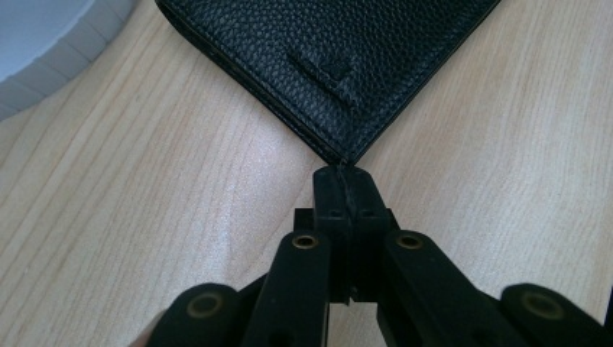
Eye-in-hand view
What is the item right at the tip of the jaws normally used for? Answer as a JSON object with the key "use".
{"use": "carrying cash and cards"}
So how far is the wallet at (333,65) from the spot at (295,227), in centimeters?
The distance is about 5.7 centimetres.
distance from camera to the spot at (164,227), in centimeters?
11.0 centimetres, roughly.
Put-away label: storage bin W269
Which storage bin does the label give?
W269
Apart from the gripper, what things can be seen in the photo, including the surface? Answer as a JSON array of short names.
["black leather wallet", "white round object with a ribbed edge", "light wood-grain surface"]
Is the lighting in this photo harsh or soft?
Soft, slightly dim
